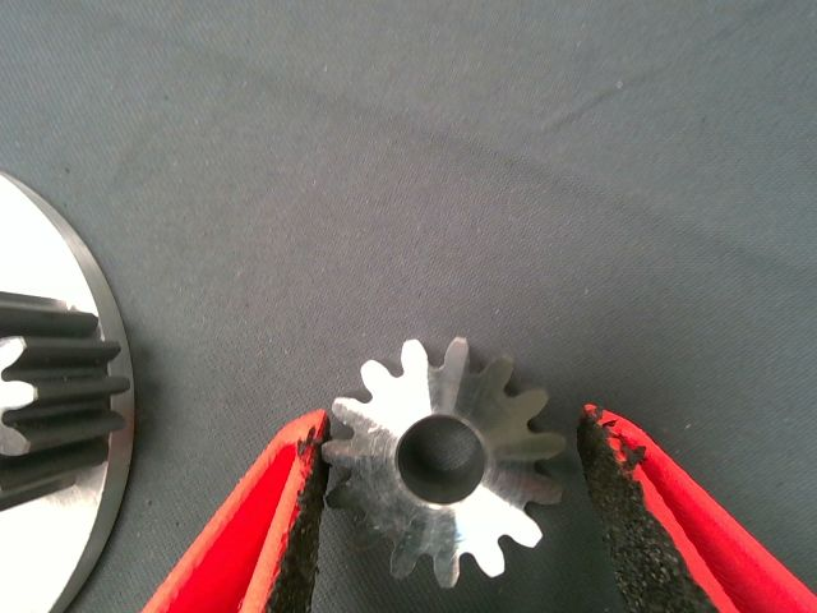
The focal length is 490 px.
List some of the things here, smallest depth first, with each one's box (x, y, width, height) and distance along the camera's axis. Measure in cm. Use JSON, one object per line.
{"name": "silver metal gear", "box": [0, 172, 134, 441], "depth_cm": 8.7}
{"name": "silver metal gear", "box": [323, 338, 243, 249], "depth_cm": 9.2}
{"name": "round metal gear plate", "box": [0, 172, 134, 441], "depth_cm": 10.5}

